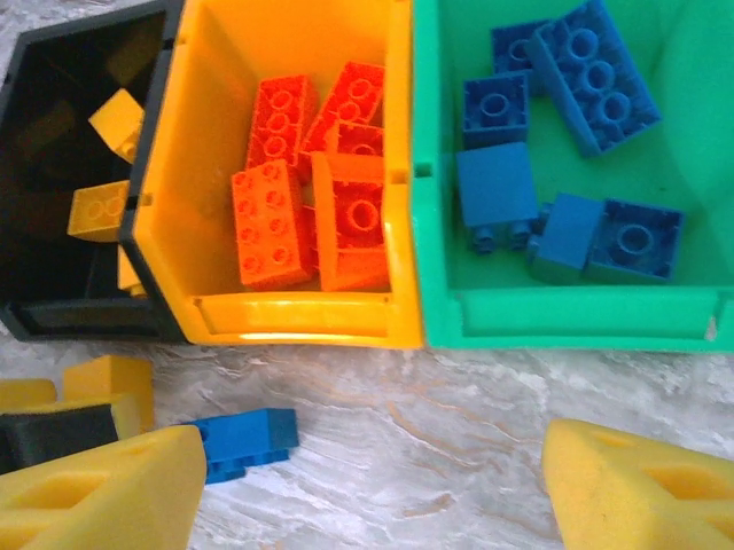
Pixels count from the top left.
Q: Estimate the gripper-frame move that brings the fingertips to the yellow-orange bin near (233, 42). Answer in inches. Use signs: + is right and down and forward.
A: (-3.0, -3.3, 8.4)
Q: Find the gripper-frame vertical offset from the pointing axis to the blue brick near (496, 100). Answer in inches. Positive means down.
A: -2.2
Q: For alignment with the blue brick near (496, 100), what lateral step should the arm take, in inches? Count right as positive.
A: 2.5
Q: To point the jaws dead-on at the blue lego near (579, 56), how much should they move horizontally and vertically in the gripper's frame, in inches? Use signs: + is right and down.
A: (3.9, -3.0)
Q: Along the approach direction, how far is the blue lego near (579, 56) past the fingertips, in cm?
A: 16.6
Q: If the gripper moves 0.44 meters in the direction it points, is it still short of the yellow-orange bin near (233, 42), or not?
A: No
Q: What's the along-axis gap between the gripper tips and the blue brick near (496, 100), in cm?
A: 17.1
